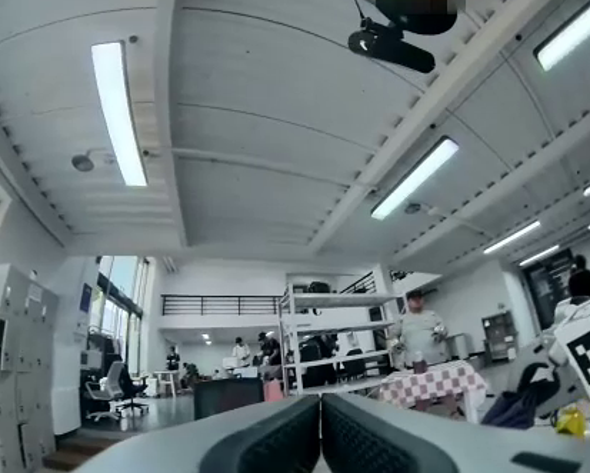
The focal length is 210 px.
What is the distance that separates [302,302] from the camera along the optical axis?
2790 mm

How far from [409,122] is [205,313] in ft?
20.395

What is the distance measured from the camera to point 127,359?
4339 millimetres

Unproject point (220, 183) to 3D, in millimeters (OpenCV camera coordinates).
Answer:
(-805, -591, 2348)

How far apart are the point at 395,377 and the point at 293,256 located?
232.2cm

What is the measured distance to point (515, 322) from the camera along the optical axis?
340.4cm

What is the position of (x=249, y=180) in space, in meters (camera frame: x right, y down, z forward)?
(-0.497, -0.614, 2.376)

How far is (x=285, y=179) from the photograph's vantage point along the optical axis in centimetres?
240.9

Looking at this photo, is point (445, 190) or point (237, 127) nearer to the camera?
point (237, 127)

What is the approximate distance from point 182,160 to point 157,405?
4.677 meters

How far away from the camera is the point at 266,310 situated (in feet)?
19.919

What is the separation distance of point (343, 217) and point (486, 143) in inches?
77.24

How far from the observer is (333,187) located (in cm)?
258.1

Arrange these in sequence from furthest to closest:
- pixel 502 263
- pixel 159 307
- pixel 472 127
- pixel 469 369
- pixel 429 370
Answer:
1. pixel 159 307
2. pixel 502 263
3. pixel 472 127
4. pixel 429 370
5. pixel 469 369

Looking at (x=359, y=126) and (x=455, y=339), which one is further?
(x=455, y=339)

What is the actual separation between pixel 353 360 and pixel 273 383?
5.176 feet

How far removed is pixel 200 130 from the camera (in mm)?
1796

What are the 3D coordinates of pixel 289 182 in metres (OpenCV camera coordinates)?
(-0.067, -0.611, 2.451)

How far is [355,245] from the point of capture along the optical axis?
3761mm

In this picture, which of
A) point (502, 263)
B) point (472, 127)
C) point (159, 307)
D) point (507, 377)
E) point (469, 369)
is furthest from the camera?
point (159, 307)

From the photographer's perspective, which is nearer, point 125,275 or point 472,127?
point 472,127

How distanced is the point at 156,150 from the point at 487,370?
6.789 metres

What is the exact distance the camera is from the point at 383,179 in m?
2.470
